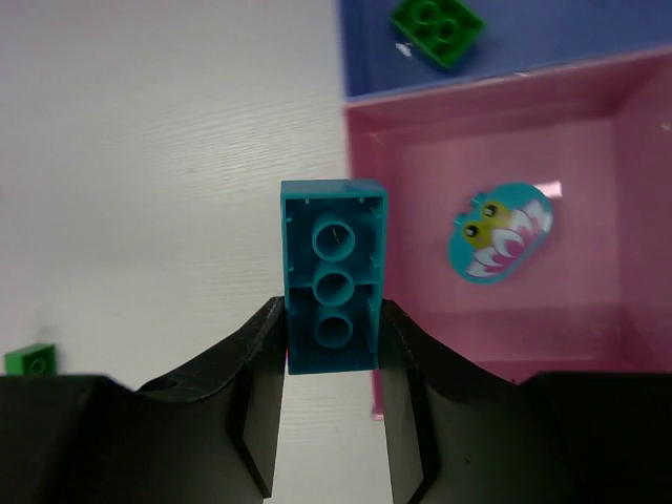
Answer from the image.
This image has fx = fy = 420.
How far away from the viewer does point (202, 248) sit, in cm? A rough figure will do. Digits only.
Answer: 32
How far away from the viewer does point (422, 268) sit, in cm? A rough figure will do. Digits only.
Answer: 27
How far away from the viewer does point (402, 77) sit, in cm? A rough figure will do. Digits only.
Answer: 26
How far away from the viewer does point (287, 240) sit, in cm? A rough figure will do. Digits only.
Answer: 13
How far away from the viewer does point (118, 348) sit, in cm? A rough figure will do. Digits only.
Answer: 35
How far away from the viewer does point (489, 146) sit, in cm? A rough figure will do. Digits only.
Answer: 26
